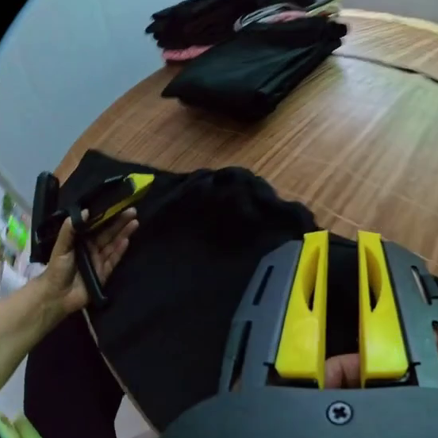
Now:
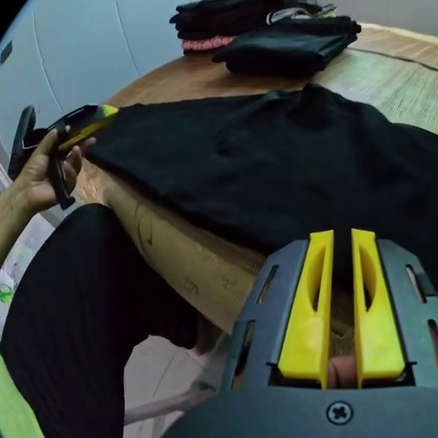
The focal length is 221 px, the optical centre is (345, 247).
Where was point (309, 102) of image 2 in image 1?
[217, 207]
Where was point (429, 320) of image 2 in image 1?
on the gripper
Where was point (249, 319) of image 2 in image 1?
on the gripper
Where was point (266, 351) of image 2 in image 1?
on the gripper
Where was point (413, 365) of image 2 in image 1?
on the gripper
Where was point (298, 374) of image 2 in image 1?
on the gripper
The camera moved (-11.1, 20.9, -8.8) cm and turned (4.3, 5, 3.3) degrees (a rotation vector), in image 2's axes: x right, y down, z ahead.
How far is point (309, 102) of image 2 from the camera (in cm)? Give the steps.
Same point in image 1: (217, 207)
Lens distortion: too large to triangulate
Depth ≈ 30.7 cm
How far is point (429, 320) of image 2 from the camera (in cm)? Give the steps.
Same point in image 1: it moves with the camera, so can't triangulate
Depth ≈ 7.4 cm
